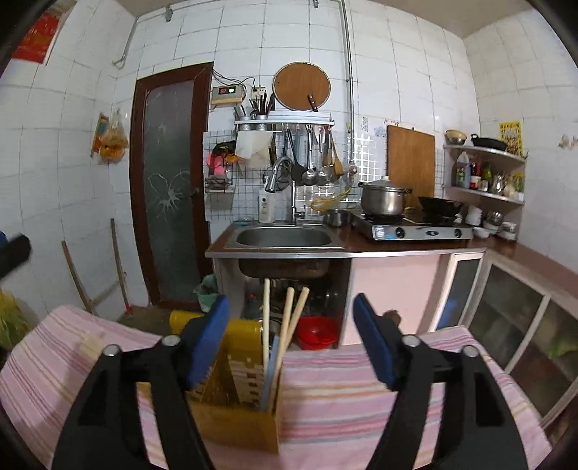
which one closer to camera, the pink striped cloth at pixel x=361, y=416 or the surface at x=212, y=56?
pink striped cloth at pixel x=361, y=416
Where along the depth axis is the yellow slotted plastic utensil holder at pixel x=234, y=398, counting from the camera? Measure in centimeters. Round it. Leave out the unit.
24
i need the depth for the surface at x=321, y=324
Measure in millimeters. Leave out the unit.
1179
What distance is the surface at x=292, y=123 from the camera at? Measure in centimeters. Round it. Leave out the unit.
123
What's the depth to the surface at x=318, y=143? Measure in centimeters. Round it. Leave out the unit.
127
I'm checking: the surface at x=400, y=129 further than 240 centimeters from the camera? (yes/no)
No.
